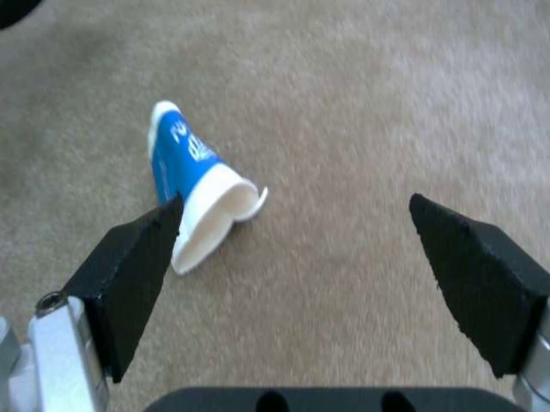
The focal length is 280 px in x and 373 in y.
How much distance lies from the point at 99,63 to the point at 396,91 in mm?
447

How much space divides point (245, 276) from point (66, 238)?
20.6 cm

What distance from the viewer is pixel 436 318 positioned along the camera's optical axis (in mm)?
231

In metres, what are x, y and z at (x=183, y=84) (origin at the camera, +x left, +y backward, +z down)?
(0.131, -0.396, -0.129)

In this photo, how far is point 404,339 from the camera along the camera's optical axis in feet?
0.742

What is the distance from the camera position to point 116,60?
44.1cm

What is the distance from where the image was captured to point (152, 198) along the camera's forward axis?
1.023ft

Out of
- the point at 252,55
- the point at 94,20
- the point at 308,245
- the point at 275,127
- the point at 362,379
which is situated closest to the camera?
the point at 362,379

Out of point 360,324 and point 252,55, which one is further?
point 252,55

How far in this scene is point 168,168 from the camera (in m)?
0.265

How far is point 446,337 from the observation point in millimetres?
224

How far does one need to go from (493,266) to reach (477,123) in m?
0.304

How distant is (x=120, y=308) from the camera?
0.077 metres

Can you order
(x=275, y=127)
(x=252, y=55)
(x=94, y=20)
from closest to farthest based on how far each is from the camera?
(x=275, y=127) < (x=252, y=55) < (x=94, y=20)

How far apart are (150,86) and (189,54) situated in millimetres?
72

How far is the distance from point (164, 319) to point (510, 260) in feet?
0.818

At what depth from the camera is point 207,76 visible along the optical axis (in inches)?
15.63

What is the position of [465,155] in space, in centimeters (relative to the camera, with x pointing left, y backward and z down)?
(-20.6, -29.8, -4.0)

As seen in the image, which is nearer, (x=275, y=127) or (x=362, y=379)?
(x=362, y=379)

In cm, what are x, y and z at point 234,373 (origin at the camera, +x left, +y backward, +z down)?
(3.3, -22.7, 10.4)

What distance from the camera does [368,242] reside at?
0.870ft

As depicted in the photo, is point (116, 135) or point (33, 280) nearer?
point (33, 280)

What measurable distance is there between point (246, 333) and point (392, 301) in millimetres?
128
